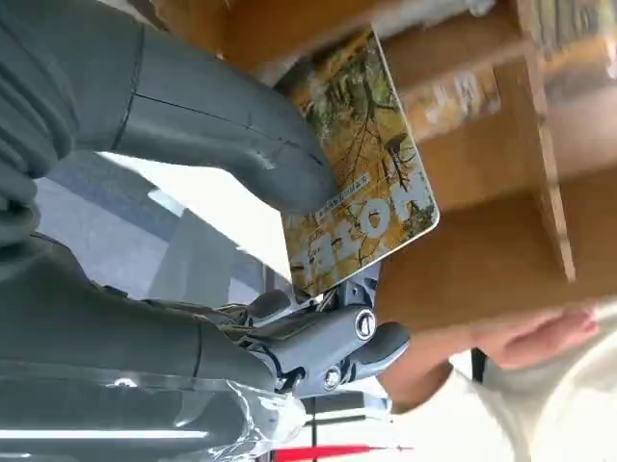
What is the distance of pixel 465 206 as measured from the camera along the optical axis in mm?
221

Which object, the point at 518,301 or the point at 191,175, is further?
the point at 191,175

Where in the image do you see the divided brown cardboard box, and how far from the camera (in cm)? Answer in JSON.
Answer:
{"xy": [493, 251], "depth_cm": 20.5}

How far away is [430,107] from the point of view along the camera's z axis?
0.187m

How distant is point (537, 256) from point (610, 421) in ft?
1.985

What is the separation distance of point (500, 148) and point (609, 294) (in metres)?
0.080

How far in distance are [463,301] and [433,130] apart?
0.277 ft

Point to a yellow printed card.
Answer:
[368,192]

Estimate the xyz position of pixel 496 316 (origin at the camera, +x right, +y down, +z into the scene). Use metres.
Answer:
(0.088, 0.040, 0.191)

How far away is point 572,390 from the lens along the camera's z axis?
62.8cm

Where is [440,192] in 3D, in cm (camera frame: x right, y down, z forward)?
(6.9, -2.1, 21.7)

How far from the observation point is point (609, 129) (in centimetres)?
18.2

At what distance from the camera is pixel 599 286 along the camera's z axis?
0.175m

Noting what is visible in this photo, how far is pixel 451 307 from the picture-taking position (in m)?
0.203

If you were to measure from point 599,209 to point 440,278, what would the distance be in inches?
3.17

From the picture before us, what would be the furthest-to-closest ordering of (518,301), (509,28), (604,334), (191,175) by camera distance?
(604,334)
(191,175)
(518,301)
(509,28)

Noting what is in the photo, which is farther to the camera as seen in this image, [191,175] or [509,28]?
[191,175]

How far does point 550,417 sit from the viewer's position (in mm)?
624

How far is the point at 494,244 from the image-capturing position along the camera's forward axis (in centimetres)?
20.7
